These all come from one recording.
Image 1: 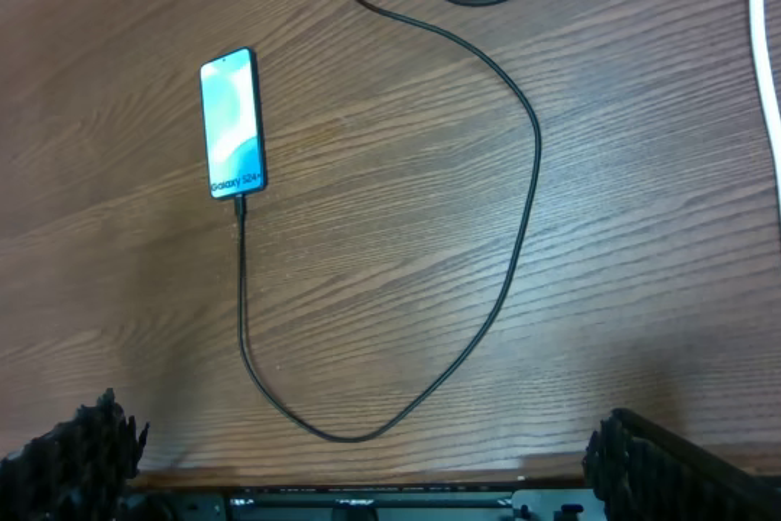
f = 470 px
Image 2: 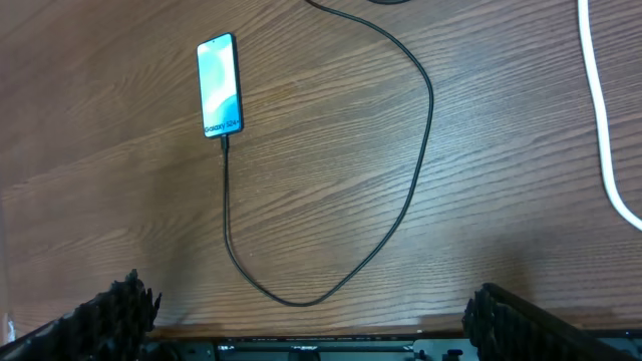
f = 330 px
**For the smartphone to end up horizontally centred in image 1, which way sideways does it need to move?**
Right.

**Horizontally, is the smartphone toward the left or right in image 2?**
Left.

